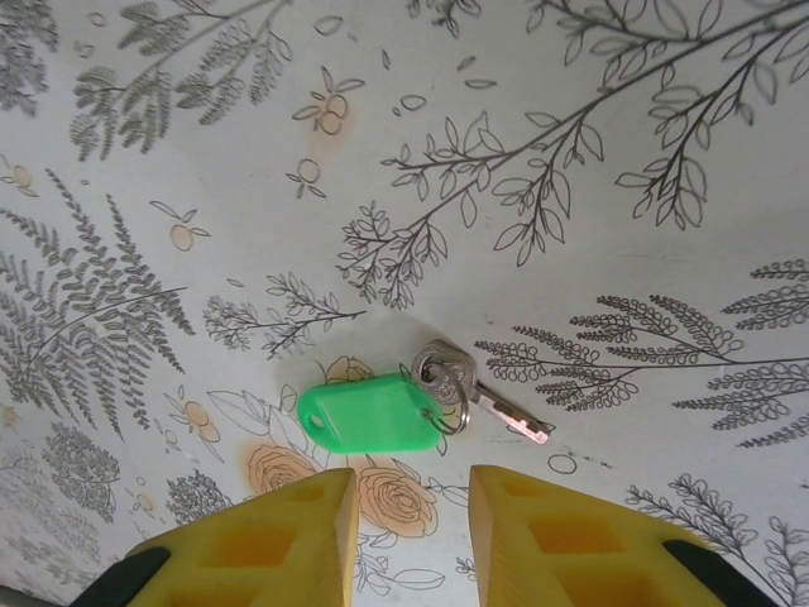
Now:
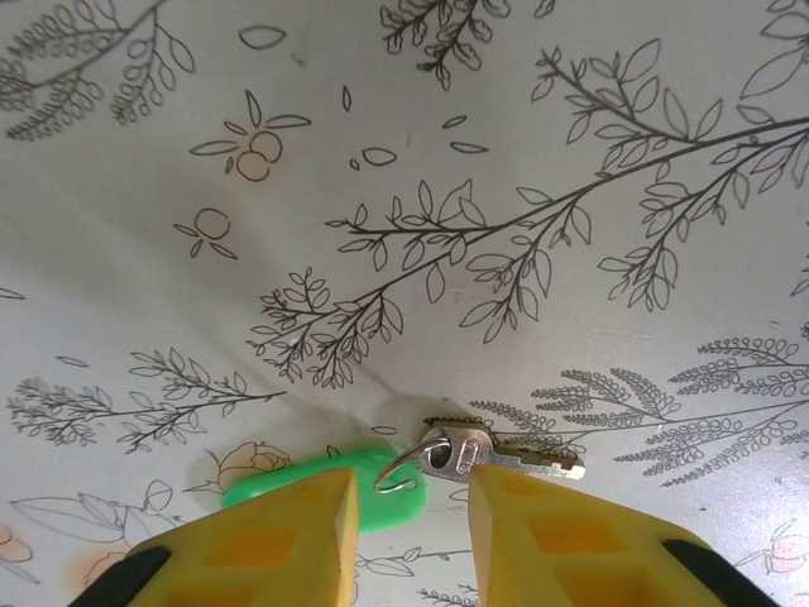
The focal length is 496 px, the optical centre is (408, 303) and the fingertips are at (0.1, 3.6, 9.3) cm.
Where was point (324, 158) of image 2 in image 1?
[375, 110]
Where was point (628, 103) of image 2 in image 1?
[618, 14]
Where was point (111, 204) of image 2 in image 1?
[251, 162]
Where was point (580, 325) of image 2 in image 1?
[608, 247]
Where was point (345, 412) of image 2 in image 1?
[410, 332]
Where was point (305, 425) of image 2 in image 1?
[381, 342]
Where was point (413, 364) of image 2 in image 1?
[459, 287]
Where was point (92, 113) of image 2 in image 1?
[240, 99]
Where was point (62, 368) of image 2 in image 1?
[230, 288]
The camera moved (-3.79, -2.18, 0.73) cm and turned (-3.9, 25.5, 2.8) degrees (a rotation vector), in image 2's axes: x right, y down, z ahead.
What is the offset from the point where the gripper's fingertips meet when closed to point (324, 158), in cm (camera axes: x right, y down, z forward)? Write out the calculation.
Same point in image 1: (375, 110)
Lens distortion: small
Corrected for the turn = (375, 110) rotated by (3.9, -25.5, -2.8) degrees = (111, 45)
Parallax in x = 111 - 324 = -213 px
Pixels from centre = 111 - 408 = -297 px
Depth = (focal length · move right - pixels from centre · move ahead) / parallax = (496 · (-3.79) - (-297) · 0.73) / (-213) = (-1879.84 - (-216.81)) / (-213) = -1663.03 / (-213) = 7.8 cm
Right of the camera = (x - centre x) · depth / focal length = (324 - 408) · 7.8 / 496 = -1.3 cm
Down from the camera = (y - centre y) · depth / focal length = (158 - 303) · 7.8 / 496 = -2.3 cm
Offset = (right, down, depth) - fingertips = (-1.3, -2.3, 7.8) - (0.1, 3.6, 9.3) = (-1.4, -5.9, -1.5) cm
Between the fingers? no
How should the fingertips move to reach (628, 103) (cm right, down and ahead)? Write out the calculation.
Same point in image 1: (618, 14)
Lens distortion: small
Corrected for the turn = (618, 14) rotated by (3.9, -25.5, -2.8) degrees = (375, -14)
Parallax in x = 375 - 628 = -253 px
Pixels from centre = 375 - 408 = -33 px
Depth = (focal length · move right - pixels from centre · move ahead) / parallax = (496 · (-3.79) - (-33) · 0.73) / (-253) = (-1879.84 - (-24.09)) / (-253) = -1855.75 / (-253) = 7.3 cm
Right of the camera = (x - centre x) · depth / focal length = (628 - 408) · 7.3 / 496 = 3.2 cm
Down from the camera = (y - centre y) · depth / focal length = (103 - 303) · 7.3 / 496 = -2.9 cm
Offset = (right, down, depth) - fingertips = (3.2, -2.9, 7.3) - (0.1, 3.6, 9.3) = (3.1, -6.5, -2.0) cm
Between the fingers? no
